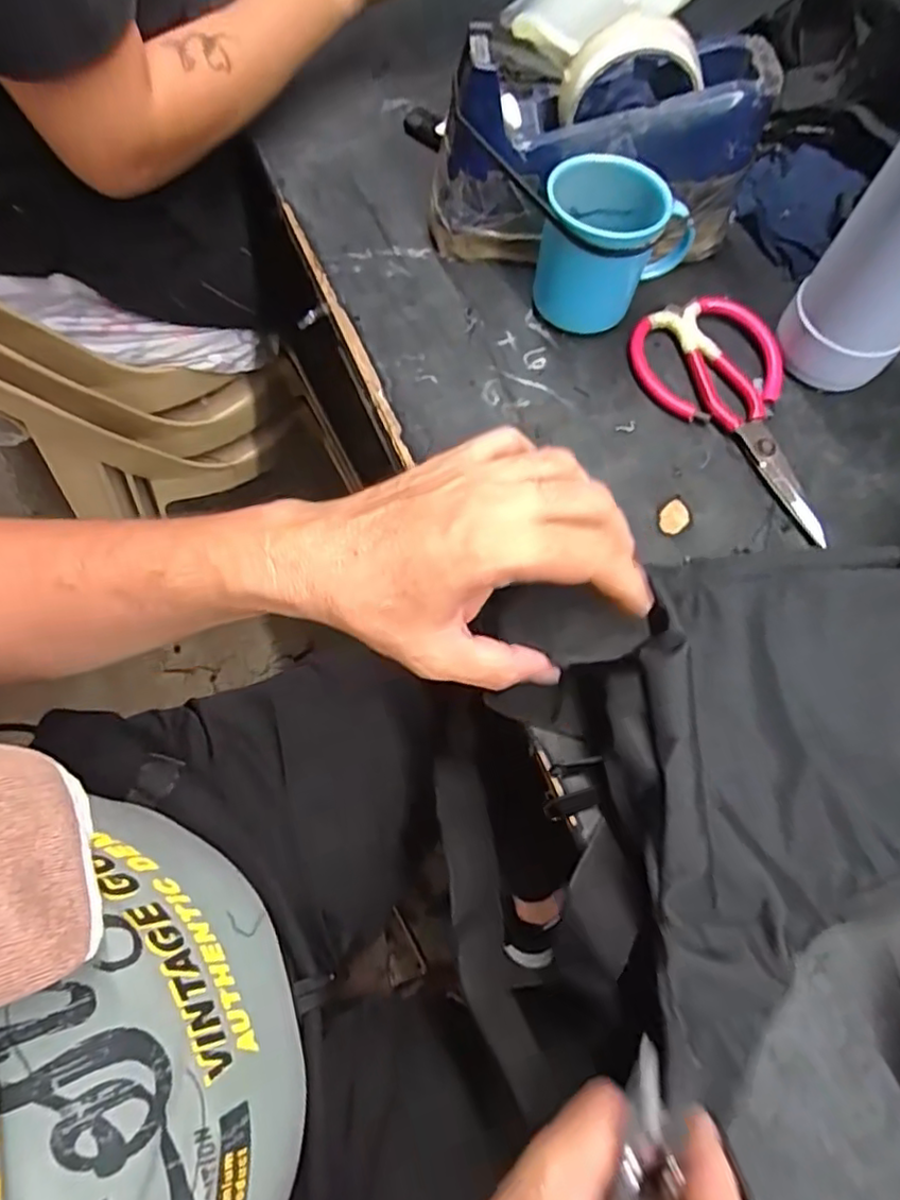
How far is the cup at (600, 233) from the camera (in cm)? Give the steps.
Opposite edges: (600, 153), (600, 334)
Physical span ≈ 12.0 cm
Apparent span = 334 - 153 = 181 px
Focal length ≈ 650 px
Depth = focal length · physical span / apparent span = 650 · 12.0 / 181 = 43.1 cm
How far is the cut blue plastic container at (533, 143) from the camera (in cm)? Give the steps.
Opposite edges: (442, 139), (762, 136)
Physical span ≈ 21.4 cm
Apparent span = √((762 - 442)² + (139 - 136)²) = 320 px
Depth = focal length · physical span / apparent span = 650 · 21.4 / 320 = 43.5 cm
